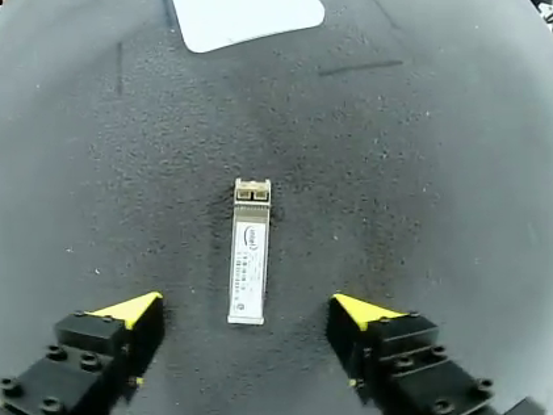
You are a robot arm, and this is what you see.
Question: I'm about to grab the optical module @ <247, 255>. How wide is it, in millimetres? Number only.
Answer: 13

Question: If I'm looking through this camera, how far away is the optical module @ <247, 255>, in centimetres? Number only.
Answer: 10

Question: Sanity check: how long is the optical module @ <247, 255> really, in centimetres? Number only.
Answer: 6

